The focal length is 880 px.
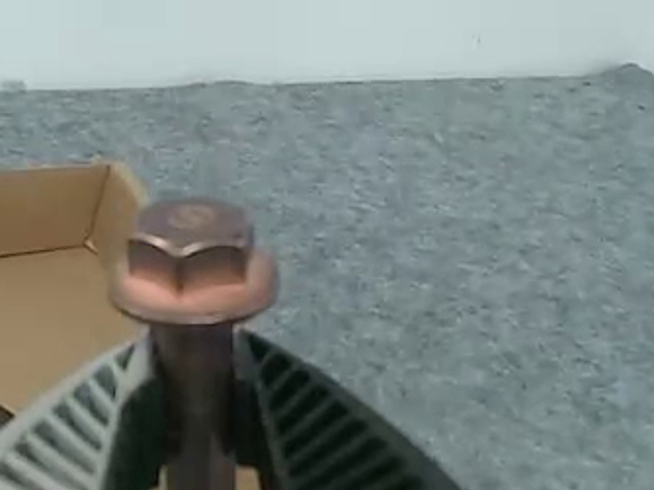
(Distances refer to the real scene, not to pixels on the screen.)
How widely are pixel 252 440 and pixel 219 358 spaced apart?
0.039 feet

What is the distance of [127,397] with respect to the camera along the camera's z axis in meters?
0.11

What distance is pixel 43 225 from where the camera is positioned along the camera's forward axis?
33.5 cm

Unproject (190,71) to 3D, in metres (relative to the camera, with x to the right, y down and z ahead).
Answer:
(-0.076, -0.097, 0.487)

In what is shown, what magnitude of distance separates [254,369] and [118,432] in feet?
0.07

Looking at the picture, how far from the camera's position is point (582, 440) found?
332mm

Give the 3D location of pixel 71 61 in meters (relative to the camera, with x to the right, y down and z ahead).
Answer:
(-0.130, -0.093, 0.442)

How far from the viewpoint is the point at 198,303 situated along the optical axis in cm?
10.6

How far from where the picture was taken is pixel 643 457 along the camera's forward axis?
333 mm

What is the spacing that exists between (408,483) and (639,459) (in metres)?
0.27

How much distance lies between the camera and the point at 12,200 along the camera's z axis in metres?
0.32

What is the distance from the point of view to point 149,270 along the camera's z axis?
0.352ft

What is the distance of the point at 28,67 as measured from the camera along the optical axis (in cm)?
43.2

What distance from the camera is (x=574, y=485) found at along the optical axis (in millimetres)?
313

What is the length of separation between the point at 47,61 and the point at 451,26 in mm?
264

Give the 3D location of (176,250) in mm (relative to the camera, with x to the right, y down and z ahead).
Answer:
(-18, 1, 104)
